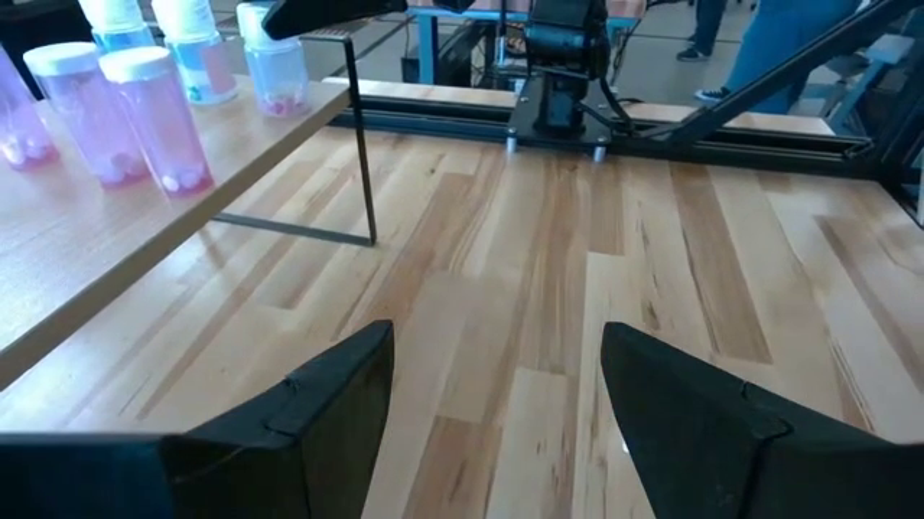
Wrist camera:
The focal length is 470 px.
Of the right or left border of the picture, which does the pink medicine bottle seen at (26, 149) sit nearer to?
left
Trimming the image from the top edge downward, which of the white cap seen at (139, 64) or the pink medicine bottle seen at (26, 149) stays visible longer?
the pink medicine bottle
